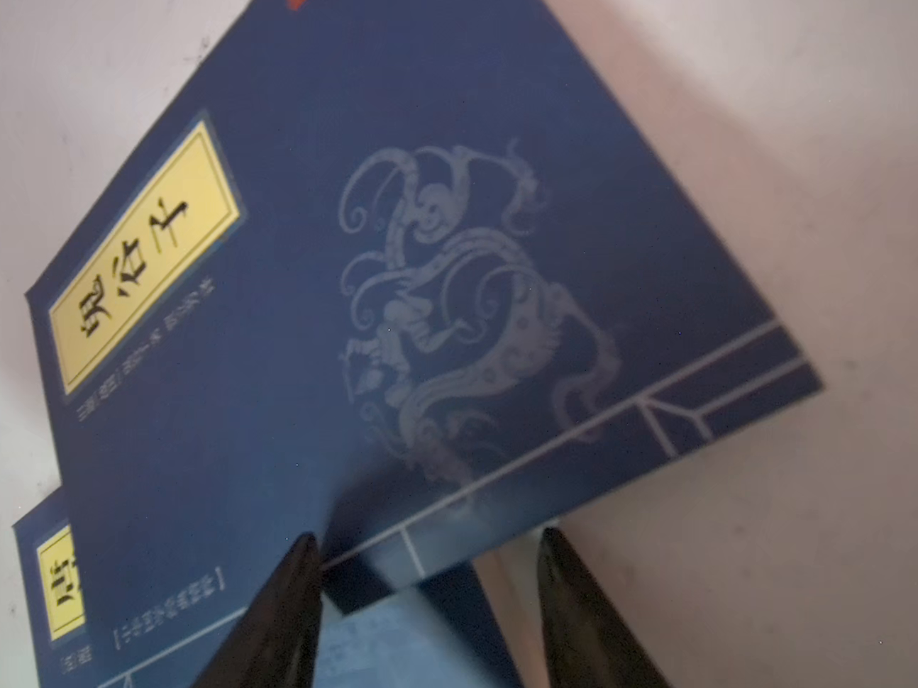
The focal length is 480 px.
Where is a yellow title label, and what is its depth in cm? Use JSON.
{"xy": [60, 584], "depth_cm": 16.4}
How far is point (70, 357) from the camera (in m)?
0.165
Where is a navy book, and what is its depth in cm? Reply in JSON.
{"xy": [396, 309], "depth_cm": 10.1}
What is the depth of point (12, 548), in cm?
19.7
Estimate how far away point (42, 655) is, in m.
0.168
